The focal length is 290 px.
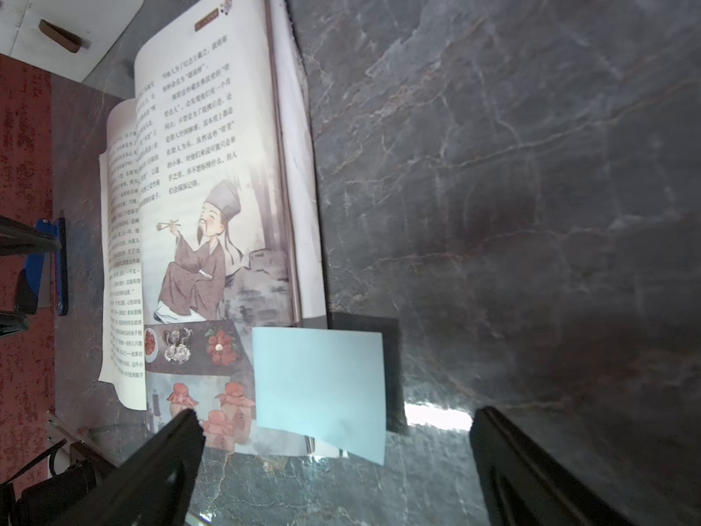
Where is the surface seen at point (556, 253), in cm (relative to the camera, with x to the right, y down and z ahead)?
(7.2, -0.3, 10.8)

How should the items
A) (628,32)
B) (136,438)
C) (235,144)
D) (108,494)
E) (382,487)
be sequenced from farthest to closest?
(136,438), (235,144), (382,487), (628,32), (108,494)

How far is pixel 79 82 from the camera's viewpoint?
17.42 inches

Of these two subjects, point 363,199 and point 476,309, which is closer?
point 476,309

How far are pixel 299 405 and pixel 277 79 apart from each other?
0.178 m

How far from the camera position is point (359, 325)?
0.497 feet

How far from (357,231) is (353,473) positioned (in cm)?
11.5

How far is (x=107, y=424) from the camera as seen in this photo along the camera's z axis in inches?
13.90

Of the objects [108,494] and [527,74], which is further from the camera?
[527,74]

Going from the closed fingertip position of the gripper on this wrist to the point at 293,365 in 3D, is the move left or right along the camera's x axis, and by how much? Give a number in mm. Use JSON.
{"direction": "left", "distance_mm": 26}

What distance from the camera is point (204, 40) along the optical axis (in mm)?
190

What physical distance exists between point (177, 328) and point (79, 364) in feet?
1.253

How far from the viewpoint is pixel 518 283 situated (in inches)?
4.48

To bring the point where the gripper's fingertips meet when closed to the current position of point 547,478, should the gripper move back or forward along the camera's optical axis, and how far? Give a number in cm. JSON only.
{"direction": "back", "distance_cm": 2.6}

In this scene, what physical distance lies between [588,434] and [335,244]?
121mm

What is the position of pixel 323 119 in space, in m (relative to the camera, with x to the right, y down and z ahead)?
(-0.016, -0.077, 0.166)

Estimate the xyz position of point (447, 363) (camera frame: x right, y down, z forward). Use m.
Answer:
(0.040, 0.039, 0.127)

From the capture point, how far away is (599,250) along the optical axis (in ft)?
0.333

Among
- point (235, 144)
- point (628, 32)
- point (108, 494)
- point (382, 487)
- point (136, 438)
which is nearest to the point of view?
point (108, 494)

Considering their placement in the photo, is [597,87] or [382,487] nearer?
[597,87]

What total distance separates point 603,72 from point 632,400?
0.098 m

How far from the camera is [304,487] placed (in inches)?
6.73

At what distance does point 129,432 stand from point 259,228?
0.307 meters

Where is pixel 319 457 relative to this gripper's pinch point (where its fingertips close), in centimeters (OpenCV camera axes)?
(-1.3, 5.2, 6.9)

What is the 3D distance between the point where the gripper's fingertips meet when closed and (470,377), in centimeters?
6.0

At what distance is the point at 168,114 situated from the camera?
20.4 centimetres

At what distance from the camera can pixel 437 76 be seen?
131 mm
